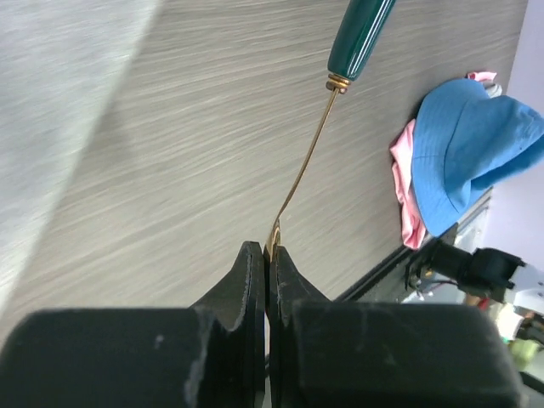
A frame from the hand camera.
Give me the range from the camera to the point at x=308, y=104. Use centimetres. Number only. 33
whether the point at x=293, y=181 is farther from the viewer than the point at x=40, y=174 yes
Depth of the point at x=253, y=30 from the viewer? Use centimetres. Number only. 26
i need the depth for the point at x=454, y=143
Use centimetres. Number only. 45
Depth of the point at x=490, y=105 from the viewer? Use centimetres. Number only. 43
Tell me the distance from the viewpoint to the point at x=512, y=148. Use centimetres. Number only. 41
